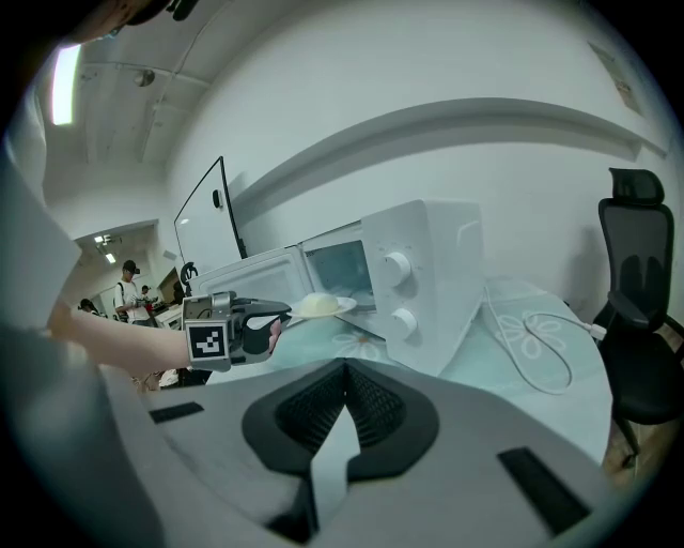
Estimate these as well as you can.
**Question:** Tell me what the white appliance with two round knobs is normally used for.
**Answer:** Heating food

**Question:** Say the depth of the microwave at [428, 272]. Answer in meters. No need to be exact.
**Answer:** 0.16 m from the camera.

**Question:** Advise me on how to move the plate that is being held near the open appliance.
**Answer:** Grip it firmly by the rim and keep it level so that whatever is on it doesn't slide off.

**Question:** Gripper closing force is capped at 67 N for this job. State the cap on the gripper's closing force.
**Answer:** 67 N

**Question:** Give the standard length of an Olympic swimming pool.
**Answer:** 50 metres

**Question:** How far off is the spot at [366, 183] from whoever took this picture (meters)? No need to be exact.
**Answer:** Somewhere near 0.78 m.

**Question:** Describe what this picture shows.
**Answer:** A gripper holds a plate with a pale item on it by an open white microwave on a table, with a black office chair to the right and people in the background.

